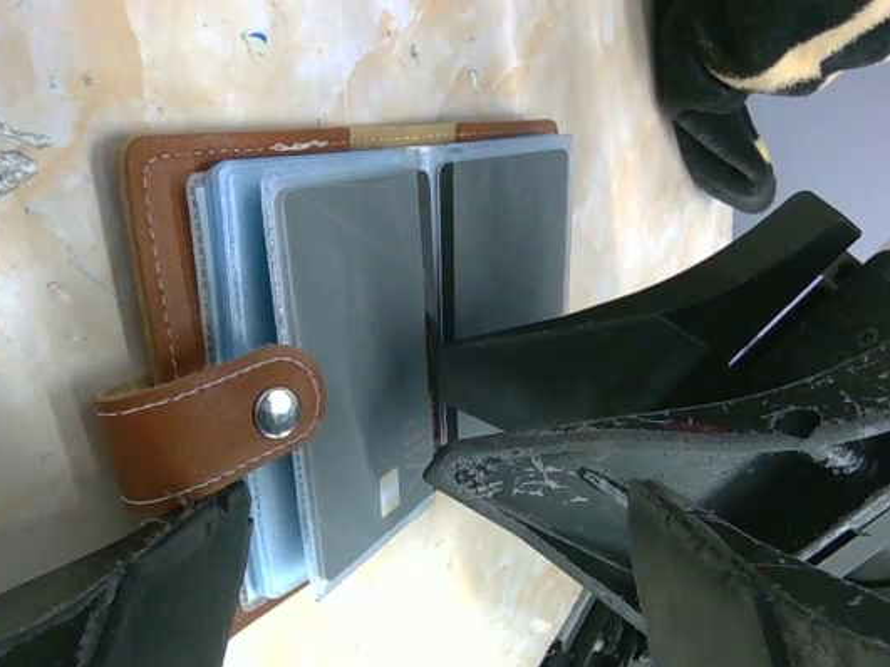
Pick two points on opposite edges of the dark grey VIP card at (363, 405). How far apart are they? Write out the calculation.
True span ≈ 9.0 cm
Edges: (340, 177), (378, 545)
Span in pixels = sqrt((378 - 340)^2 + (545 - 177)^2) = 370 px
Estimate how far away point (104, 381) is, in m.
0.128
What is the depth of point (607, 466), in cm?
16.1
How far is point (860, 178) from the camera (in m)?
0.521
